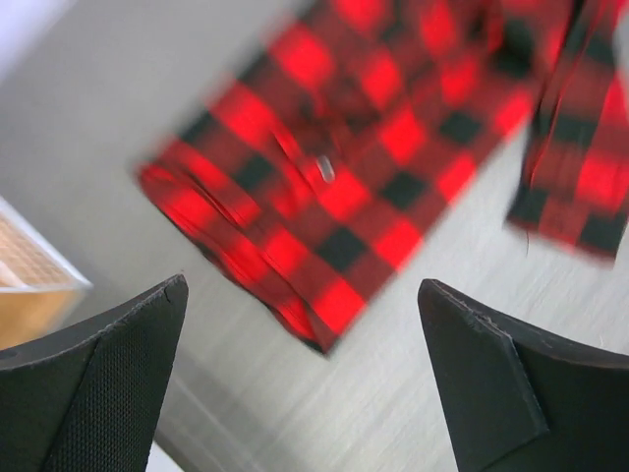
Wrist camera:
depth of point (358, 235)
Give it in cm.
It's roughly 34.8cm from the lens.

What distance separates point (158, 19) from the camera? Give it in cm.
I'd estimate 39.9cm.

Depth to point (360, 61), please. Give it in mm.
364mm.

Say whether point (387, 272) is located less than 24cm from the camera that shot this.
No

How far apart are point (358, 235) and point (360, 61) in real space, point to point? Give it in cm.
It's about 16.6cm.

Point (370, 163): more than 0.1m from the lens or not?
Yes

